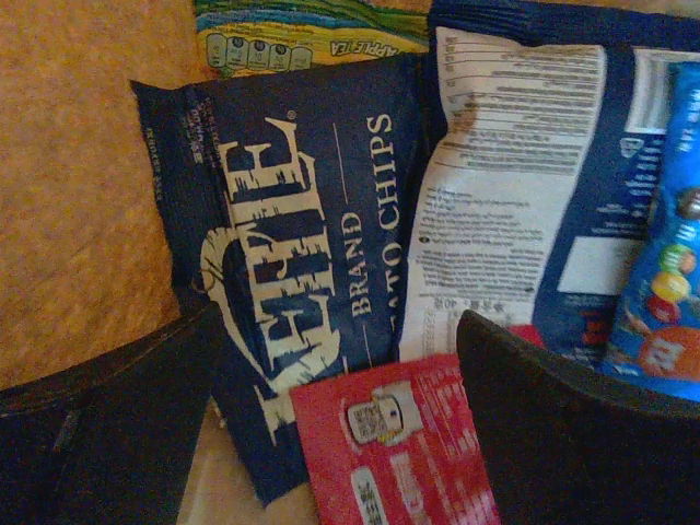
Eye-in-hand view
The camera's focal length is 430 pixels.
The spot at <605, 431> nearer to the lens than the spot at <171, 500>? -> yep
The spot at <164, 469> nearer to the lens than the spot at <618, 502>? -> nope
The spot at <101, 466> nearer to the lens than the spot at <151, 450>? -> yep
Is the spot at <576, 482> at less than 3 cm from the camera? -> nope
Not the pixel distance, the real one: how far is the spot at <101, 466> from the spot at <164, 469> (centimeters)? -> 3.0
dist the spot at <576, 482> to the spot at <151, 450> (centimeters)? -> 8.7
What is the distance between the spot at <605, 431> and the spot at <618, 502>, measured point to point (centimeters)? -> 1.1
